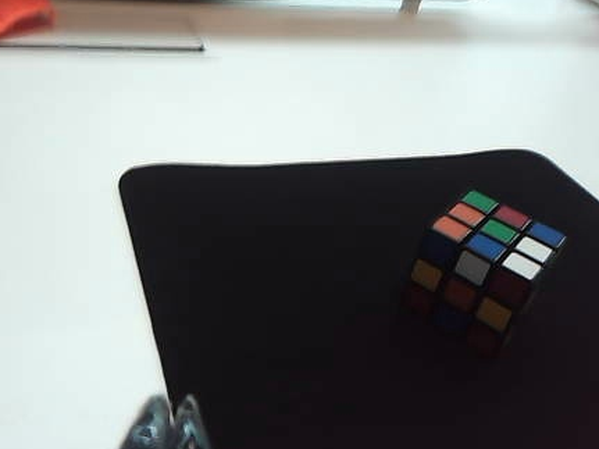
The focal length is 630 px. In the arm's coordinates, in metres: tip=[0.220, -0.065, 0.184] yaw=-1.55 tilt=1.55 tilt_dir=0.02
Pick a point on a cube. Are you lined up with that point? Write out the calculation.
Cube: pixel (481, 271)
Spot straight below the gripper: below the image
Error right in the image ≈ 0.148 m
Error up in the image ≈ 0.194 m
Image right, in the arm's axes = (cos(yaw), sin(yaw)) = (cos(-1.55), sin(-1.55)) = (0.021, -1.000)
Image up, in the arm's axes = (-sin(yaw), cos(yaw)) = (1.000, 0.021)
Move = error right × image right + error up × image up = 0.148 × (0.021, -1.000) + 0.194 × (1.000, 0.021) = (0.197, -0.144) m
Target = tip + move = (0.220, -0.065) + (0.197, -0.144) = (0.417, -0.209) m
Distance to move = √(0.197² + (-0.144)²) = 0.244 m
Lined up (within 0.02 m)? 0.244 ≥ 0.02, so no
